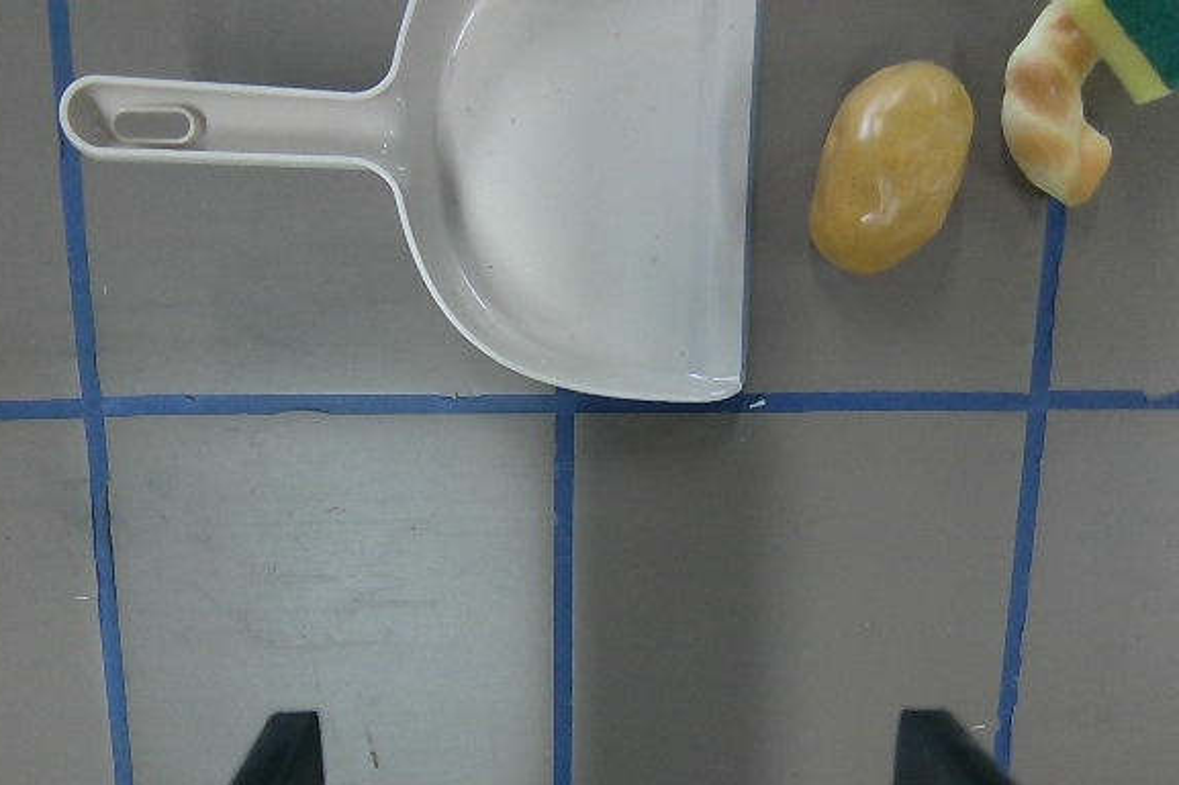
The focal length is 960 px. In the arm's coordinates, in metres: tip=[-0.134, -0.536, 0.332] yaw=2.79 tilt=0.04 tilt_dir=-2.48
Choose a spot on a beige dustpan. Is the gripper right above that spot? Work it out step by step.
Beige dustpan: pixel (587, 185)
Where the gripper would land: (567, 449)
Error right in the picture ≈ 0.011 m
Error up in the picture ≈ 0.129 m
Picture right, in the arm's axes = (cos(yaw), sin(yaw)) = (cos(2.79), sin(2.79)) = (-0.939, 0.344)
Picture up, in the arm's axes = (-sin(yaw), cos(yaw)) = (-0.344, -0.939)
Move = error right × picture right + error up × picture up = 0.011 × (-0.939, 0.344) + 0.129 × (-0.344, -0.939) = (-0.055, -0.117) m
Target = tip + move = (-0.134, -0.536) + (-0.055, -0.117) = (-0.189, -0.653) m
Length of the move = √((-0.055)² + (-0.117)²) = 0.129 m
Lined up (within 0.02 m)? 0.129 ≥ 0.02, so no
